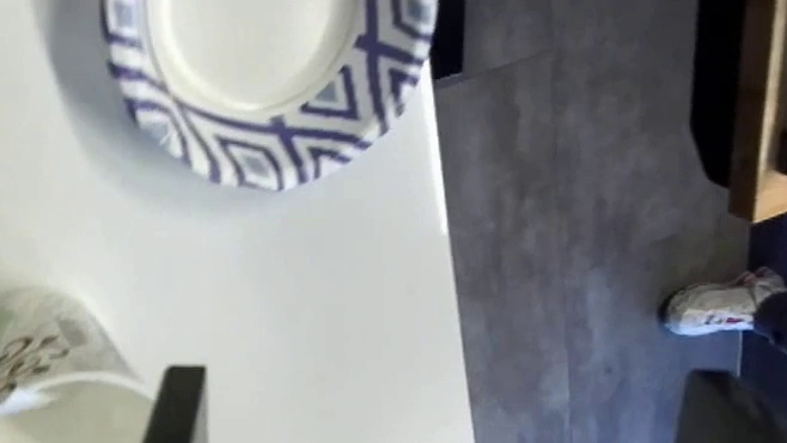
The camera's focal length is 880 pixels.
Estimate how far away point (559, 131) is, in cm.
167.2
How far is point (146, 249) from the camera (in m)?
0.438
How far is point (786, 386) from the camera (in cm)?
207.6
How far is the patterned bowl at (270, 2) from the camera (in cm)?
39.7
